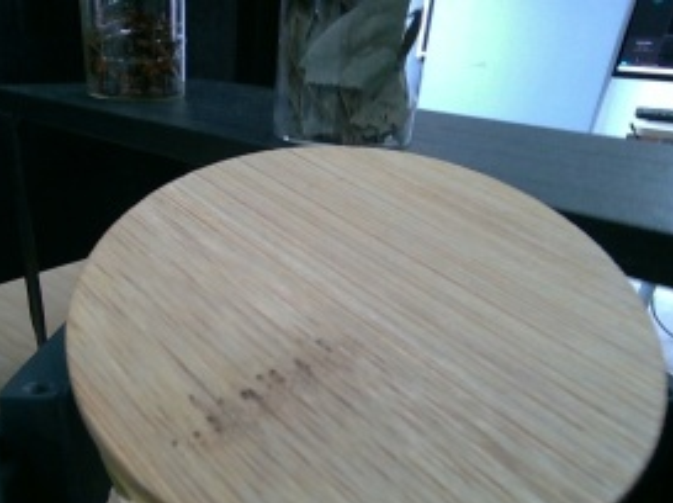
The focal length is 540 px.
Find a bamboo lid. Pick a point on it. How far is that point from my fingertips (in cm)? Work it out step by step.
Where the fingertips would meet: pixel (314, 326), depth ≈ 11.2 cm
Bamboo lid: pixel (361, 358), depth ≈ 6.8 cm
Forward = object depth − fingertip depth = 6.8 − 11.2 = -4.4 cm
Right of the fingertips ≈ 0.3 cm
Down from the fingertips ≈ 0.2 cm
Straight-line distance = √(forward² + right² + down²) = √((-4.4)² + 0.3² + 0.2²) = 4.4 cm
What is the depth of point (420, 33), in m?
0.216
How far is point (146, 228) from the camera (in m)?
0.090
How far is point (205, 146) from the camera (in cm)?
24.9
